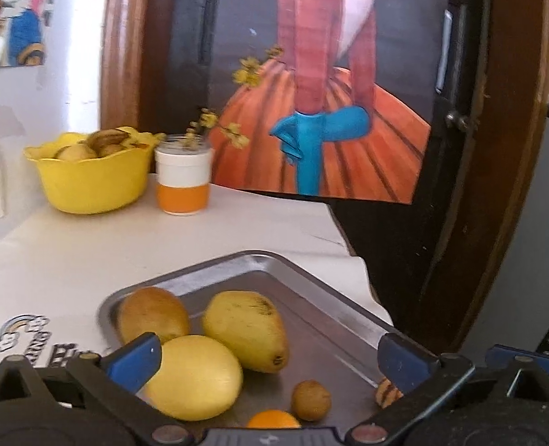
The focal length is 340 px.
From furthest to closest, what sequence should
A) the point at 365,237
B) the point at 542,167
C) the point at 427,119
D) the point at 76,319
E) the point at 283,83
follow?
the point at 365,237
the point at 427,119
the point at 283,83
the point at 542,167
the point at 76,319

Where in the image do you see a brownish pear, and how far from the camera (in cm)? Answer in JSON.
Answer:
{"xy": [151, 314], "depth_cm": 21.3}

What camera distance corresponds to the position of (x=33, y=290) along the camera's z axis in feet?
0.903

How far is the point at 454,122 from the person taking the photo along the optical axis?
2.707 feet

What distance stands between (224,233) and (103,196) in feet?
0.578

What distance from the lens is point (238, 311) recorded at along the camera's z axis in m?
0.222

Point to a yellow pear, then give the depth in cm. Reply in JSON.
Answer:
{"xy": [245, 331], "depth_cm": 21.3}

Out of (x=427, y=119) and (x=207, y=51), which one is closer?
(x=207, y=51)

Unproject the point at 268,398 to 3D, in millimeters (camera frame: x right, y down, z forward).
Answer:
(-4, 120, 210)

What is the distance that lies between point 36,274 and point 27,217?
0.561ft

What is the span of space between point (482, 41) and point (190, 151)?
2.880 feet

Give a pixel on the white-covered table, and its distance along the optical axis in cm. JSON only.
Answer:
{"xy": [75, 266], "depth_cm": 32.6}

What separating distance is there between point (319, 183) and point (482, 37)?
2.176ft

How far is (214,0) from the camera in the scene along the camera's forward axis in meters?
0.646

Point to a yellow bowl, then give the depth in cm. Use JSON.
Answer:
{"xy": [93, 179], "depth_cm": 39.1}

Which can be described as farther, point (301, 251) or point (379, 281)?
point (379, 281)

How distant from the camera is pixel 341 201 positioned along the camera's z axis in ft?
2.953

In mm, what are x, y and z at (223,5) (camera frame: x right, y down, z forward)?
(-114, -502, 656)

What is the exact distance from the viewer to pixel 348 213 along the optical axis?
920 millimetres

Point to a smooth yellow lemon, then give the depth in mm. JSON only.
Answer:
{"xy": [194, 377], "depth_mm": 172}

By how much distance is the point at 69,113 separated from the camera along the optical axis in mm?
522

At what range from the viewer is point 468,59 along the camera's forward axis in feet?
2.513
